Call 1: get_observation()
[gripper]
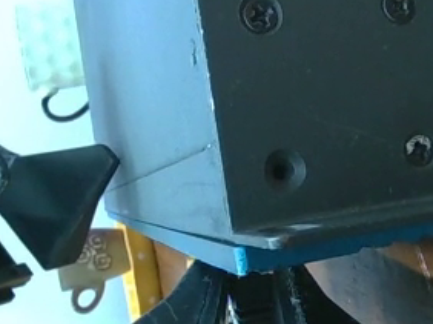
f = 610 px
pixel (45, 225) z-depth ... 0.306 m
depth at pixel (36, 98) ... 0.746 m
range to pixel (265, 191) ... 0.089 m
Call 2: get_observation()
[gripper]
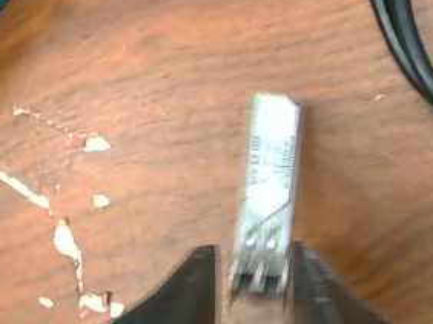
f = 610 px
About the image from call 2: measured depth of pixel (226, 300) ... 0.185 m
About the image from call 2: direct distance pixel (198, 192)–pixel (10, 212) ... 0.071 m
